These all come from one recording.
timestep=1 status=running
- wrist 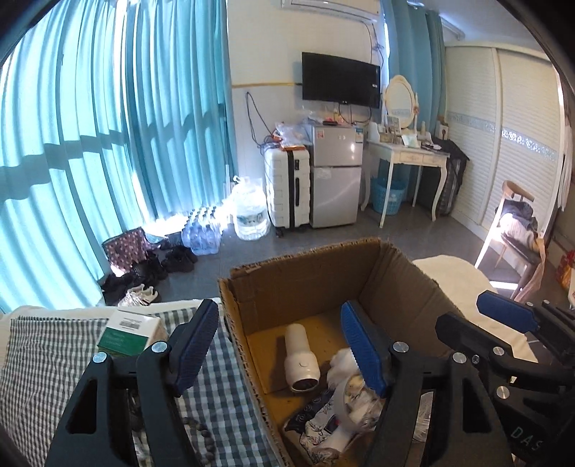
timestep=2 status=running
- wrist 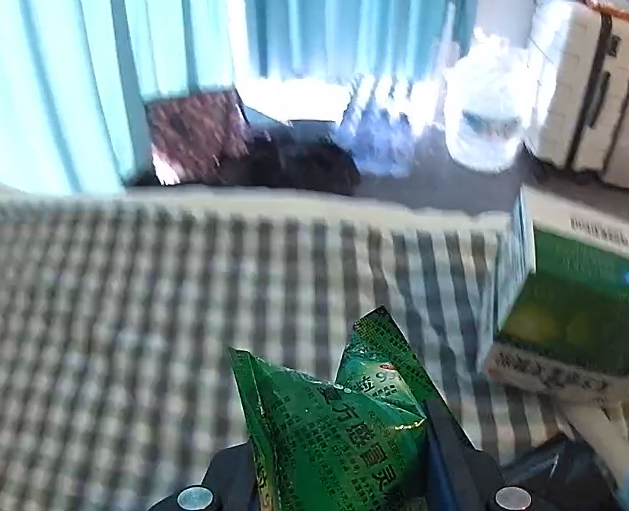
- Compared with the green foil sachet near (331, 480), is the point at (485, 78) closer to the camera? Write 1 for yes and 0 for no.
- 0
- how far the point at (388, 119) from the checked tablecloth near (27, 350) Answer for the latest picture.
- About 52.4 inches apart.
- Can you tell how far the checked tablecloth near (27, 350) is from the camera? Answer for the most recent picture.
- I'd estimate 10.8 inches.
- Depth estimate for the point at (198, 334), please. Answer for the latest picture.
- That's 11.1 inches.
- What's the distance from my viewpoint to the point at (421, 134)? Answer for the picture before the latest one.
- Maybe 64.7 inches.
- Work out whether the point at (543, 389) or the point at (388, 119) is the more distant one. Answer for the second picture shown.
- The point at (388, 119) lies farther out.
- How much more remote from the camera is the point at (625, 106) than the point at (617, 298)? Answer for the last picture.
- Looks like 44.0 inches.
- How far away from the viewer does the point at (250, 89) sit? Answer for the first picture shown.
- 56.0 inches.
